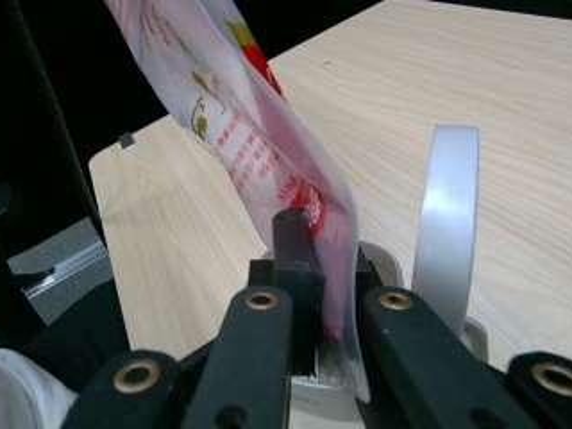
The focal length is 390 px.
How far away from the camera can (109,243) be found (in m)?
0.421

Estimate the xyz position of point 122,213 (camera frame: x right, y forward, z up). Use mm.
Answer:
(-195, 454, 1)

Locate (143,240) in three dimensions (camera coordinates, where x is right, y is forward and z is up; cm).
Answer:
(-15.1, 40.6, -2.7)

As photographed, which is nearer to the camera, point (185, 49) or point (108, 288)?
point (185, 49)

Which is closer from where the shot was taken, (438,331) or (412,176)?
(438,331)

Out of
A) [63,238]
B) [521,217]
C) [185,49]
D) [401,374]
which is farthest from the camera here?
[63,238]

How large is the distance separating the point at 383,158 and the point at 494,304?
181 mm

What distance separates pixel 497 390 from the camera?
0.166ft

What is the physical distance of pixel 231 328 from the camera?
6.3cm

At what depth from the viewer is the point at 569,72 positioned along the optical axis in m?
0.400

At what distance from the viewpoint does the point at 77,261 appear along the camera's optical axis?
1373 millimetres

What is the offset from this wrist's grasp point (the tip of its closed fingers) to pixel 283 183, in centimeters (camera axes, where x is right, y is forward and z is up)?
(-0.6, 3.0, 1.8)

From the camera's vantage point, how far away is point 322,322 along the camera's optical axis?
8.2cm

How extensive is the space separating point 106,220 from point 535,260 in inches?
16.81

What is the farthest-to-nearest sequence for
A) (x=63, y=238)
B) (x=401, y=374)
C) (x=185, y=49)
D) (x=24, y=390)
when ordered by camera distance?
(x=63, y=238) > (x=24, y=390) > (x=185, y=49) > (x=401, y=374)

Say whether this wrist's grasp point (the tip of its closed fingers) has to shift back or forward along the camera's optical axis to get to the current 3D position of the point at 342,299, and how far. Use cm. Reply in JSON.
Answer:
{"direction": "back", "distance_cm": 3.9}

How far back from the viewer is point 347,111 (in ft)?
1.536

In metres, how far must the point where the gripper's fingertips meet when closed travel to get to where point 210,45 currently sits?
0.067

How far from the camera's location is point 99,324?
1.421 feet

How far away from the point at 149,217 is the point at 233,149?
0.313 meters

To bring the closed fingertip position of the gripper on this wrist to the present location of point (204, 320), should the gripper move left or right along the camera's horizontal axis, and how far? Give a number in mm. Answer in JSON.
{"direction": "left", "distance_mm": 71}

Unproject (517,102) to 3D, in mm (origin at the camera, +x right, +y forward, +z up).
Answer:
(228, 389, 110)

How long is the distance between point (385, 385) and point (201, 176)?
420 mm

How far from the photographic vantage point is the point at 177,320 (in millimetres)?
320

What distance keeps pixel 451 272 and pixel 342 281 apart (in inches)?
0.94

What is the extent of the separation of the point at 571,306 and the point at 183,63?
0.259 meters

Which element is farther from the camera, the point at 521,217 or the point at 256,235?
the point at 256,235
